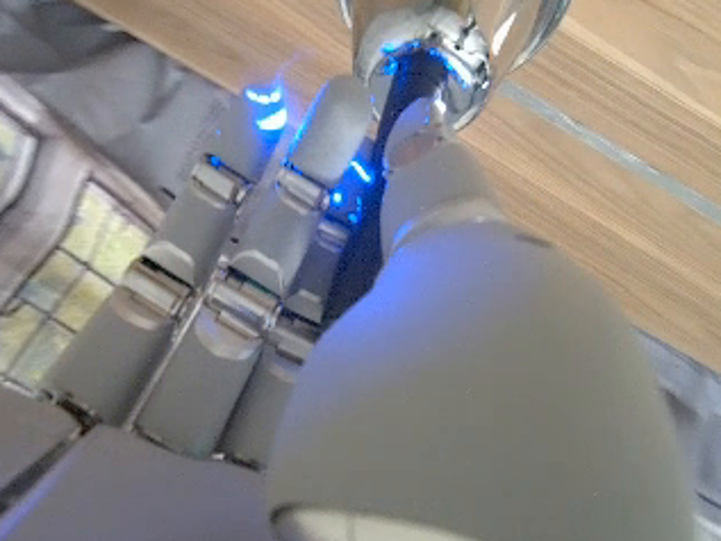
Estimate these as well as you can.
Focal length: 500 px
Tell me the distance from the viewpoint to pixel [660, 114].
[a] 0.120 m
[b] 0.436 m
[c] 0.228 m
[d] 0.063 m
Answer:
[b]
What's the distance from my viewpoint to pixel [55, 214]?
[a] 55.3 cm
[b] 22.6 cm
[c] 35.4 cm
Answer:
[a]
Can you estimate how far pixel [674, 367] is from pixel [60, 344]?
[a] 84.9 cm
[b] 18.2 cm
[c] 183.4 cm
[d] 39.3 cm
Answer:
[a]
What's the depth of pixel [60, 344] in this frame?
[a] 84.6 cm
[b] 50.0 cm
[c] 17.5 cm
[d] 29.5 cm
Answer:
[b]
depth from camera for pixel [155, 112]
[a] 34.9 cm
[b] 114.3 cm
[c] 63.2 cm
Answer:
[c]
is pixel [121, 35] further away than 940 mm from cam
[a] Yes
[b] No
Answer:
[b]
